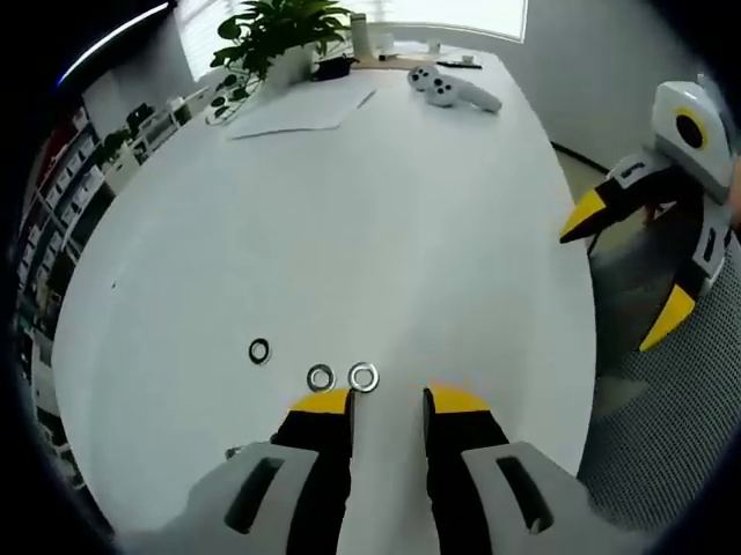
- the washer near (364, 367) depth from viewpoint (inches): 5.8
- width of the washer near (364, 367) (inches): 0.8
